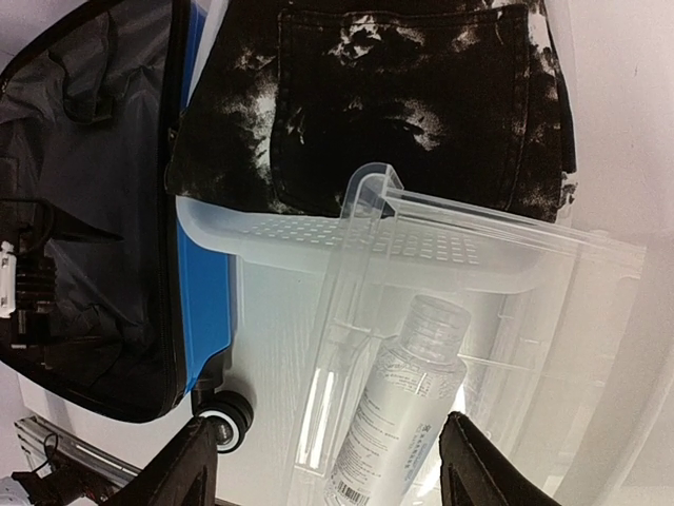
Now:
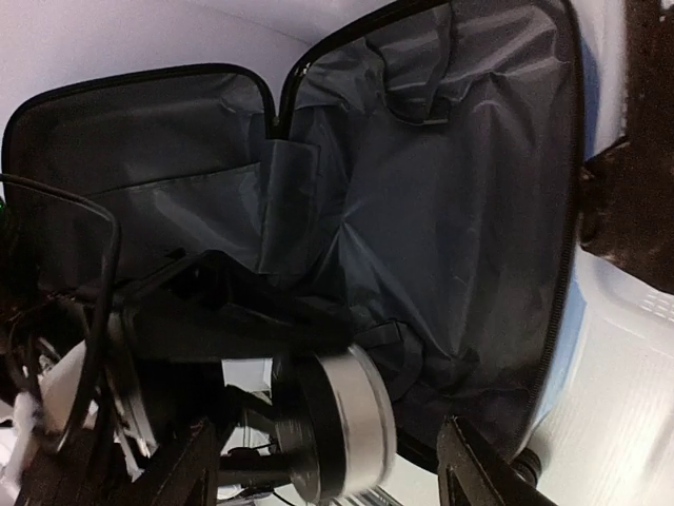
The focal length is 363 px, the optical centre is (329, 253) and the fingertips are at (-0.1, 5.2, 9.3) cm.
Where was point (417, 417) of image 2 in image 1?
[120, 385]
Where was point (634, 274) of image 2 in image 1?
[217, 203]
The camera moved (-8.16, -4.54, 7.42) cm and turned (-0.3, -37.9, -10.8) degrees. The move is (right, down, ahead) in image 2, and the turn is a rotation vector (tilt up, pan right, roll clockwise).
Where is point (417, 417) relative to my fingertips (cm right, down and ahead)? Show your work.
Same point in image 1: (120, 385)
Lens distortion: too large to triangulate
Depth by eye ≈ 31.3 cm
Right of the camera ≈ 8.3 cm
Down from the camera ≈ 15.6 cm
Offset = (right, down, depth) − fingertips = (8.3, 15.6, 31.3) − (-0.1, 5.2, 9.3) = (8.4, 10.4, 22.0) cm
Would closing now pinch that exact spot? no
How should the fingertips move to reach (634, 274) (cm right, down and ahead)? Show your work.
Same point in image 1: (217, 203)
Lens distortion: too large to triangulate
Depth by eye ≈ 15.0 cm
Right of the camera ≈ 16.7 cm
Down from the camera ≈ 1.2 cm
Offset = (right, down, depth) − fingertips = (16.7, 1.2, 15.0) − (-0.1, 5.2, 9.3) = (16.8, -4.0, 5.7) cm
Would closing now pinch that exact spot? no
